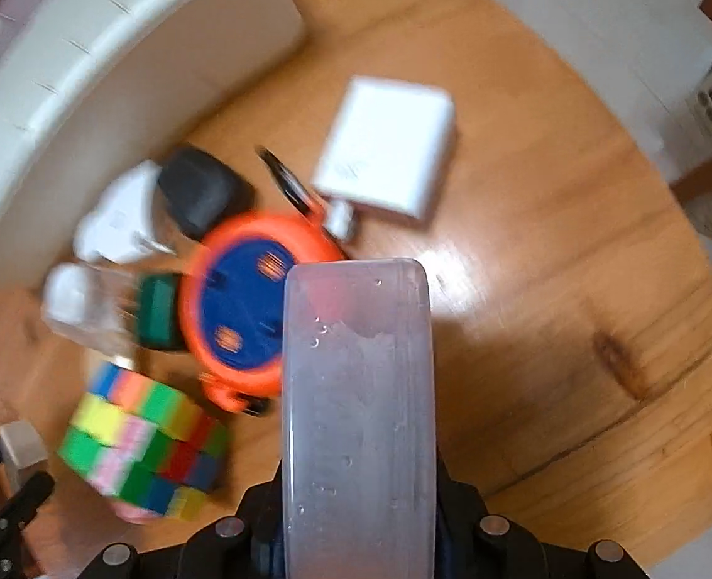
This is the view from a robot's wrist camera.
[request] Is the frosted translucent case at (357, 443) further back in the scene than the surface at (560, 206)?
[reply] No
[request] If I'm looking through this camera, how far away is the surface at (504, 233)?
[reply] Maybe 16.6 cm.
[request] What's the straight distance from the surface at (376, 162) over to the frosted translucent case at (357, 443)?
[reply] I'd say 12.1 cm.
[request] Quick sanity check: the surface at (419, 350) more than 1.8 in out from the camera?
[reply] Yes
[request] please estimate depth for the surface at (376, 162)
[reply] Depth: 16.0 cm.
